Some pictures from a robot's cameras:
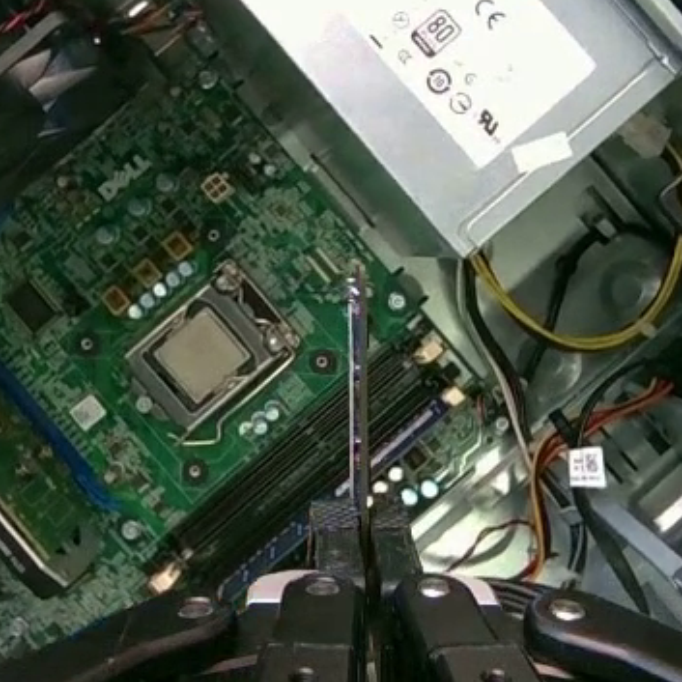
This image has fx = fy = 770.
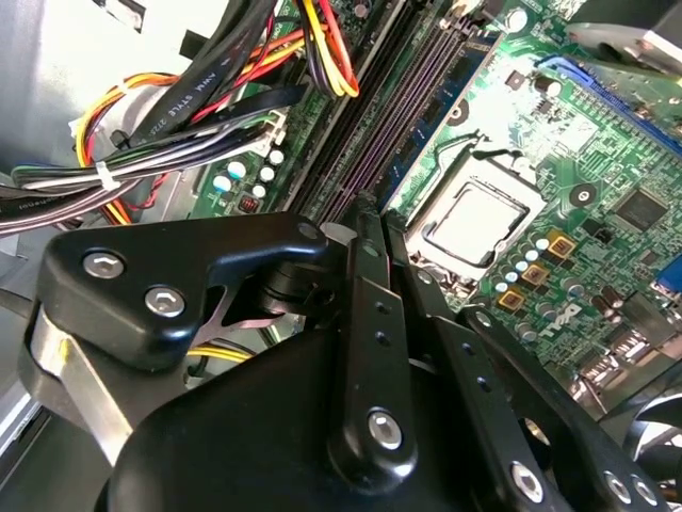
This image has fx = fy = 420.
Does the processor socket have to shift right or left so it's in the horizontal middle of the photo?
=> left
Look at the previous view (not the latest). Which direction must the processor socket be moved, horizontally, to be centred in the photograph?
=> right
